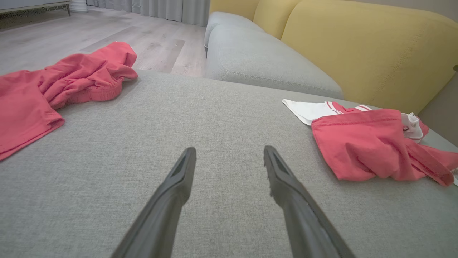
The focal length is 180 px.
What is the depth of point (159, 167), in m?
0.194
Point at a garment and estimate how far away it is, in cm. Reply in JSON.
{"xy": [365, 143], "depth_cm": 22.0}
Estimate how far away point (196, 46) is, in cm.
204.2
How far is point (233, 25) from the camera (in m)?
1.363
